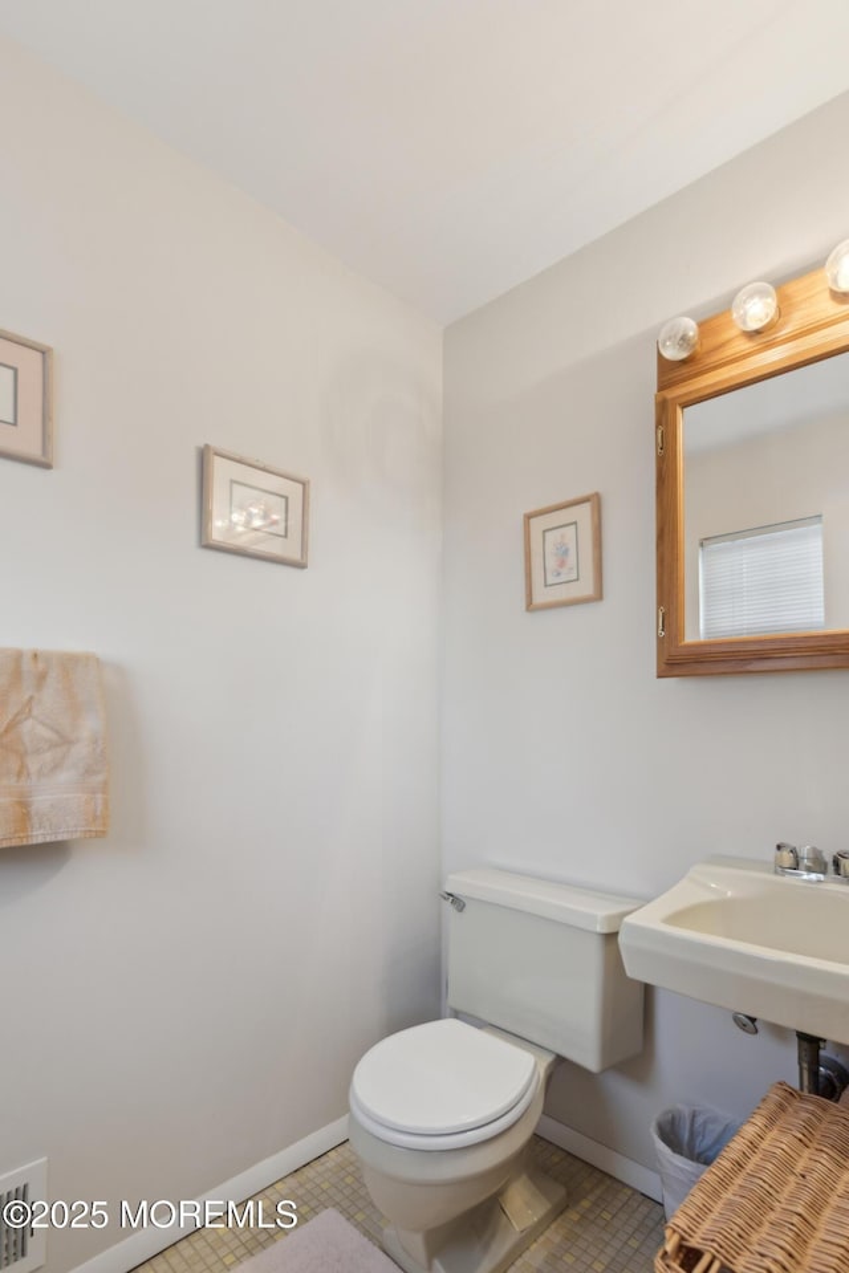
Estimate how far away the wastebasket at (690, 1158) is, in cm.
145.8
